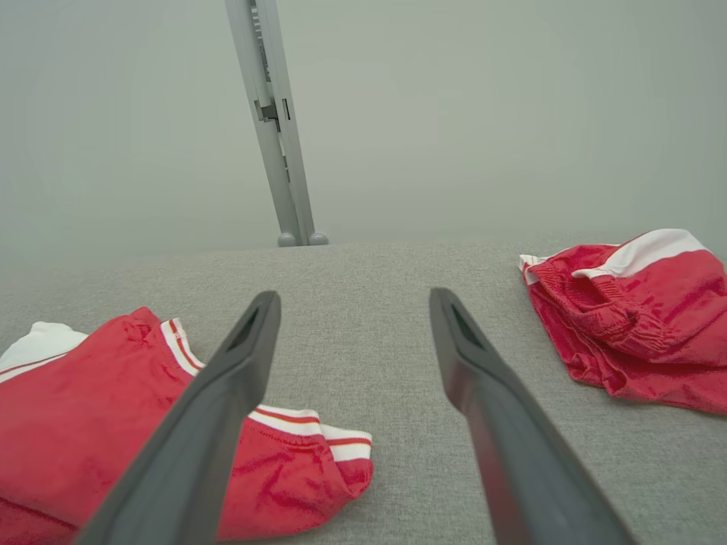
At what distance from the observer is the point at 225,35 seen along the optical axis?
0.591m

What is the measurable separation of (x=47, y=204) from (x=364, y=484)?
3.059ft

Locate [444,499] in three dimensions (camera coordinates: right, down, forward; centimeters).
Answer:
(4.3, 12.1, 20.0)

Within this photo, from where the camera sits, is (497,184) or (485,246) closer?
(485,246)

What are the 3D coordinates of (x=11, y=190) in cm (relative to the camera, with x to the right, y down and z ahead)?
(-76.0, -17.8, 74.4)

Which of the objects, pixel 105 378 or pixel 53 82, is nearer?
pixel 105 378

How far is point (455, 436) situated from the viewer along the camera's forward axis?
0.750ft

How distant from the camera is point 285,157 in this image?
2.268 ft

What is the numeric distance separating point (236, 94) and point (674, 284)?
2.166 feet

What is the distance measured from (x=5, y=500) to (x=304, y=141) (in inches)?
24.45

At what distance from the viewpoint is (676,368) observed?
240 millimetres

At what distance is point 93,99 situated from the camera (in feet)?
2.123

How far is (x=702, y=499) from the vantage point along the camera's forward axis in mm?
189

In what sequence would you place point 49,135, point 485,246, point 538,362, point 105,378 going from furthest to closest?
point 49,135
point 485,246
point 538,362
point 105,378

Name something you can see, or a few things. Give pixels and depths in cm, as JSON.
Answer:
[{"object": "garment", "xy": [46, 424], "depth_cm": 19.0}]

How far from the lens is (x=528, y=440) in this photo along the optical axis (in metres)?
0.067

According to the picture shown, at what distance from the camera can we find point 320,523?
0.600ft

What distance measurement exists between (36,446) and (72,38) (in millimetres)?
727
